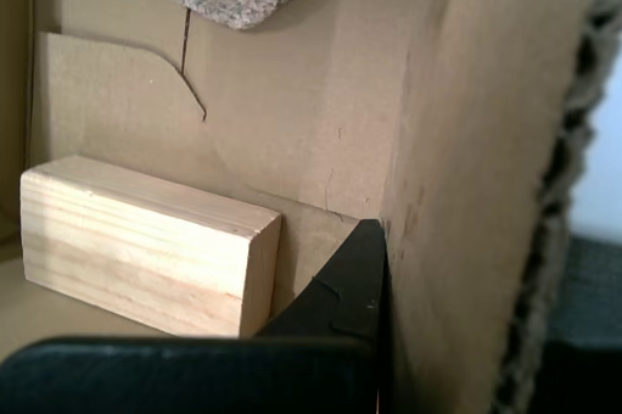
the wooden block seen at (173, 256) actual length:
128 millimeters
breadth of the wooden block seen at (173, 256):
67 millimeters
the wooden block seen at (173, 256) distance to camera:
208 millimeters
